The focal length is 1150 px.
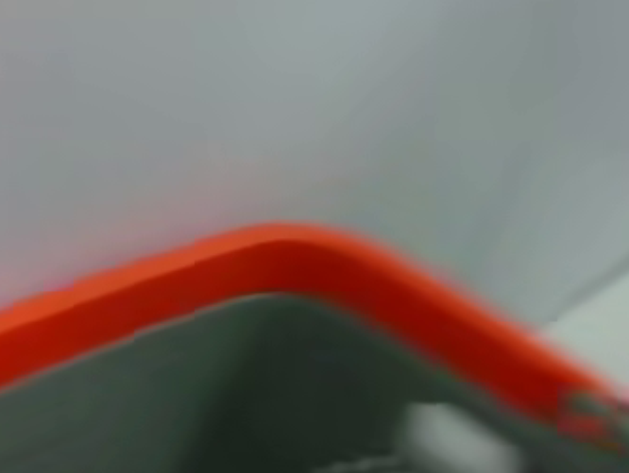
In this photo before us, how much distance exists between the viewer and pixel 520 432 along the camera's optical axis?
1.232 feet

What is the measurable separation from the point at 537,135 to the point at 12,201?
27.4 cm

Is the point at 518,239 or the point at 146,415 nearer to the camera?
the point at 146,415

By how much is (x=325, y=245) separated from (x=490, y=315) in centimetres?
6.1

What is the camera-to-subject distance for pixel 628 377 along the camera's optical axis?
657mm

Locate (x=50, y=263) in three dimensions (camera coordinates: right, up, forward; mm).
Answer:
(-78, -8, 339)

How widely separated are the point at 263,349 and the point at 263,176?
0.066 metres

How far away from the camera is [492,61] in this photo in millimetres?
454

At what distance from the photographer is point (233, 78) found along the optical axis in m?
0.350

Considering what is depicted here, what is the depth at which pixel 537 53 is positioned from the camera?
1.548 feet

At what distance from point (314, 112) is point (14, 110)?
0.121m

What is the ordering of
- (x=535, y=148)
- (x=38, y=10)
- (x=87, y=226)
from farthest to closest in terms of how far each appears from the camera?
1. (x=535, y=148)
2. (x=87, y=226)
3. (x=38, y=10)

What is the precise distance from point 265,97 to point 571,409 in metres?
0.137

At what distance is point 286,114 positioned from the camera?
1.244ft

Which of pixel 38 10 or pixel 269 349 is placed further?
pixel 269 349

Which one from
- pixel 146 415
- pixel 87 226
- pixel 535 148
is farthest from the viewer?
pixel 535 148

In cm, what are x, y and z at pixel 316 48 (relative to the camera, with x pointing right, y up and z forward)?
(0.1, 6.1, 37.0)

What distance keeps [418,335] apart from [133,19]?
0.490 ft

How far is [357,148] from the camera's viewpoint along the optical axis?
42.1cm

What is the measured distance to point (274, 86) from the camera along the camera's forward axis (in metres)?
0.367

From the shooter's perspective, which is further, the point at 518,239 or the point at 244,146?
the point at 518,239

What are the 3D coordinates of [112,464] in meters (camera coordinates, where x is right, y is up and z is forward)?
(-0.069, -0.078, 0.392)

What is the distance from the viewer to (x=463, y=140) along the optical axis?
0.475 meters
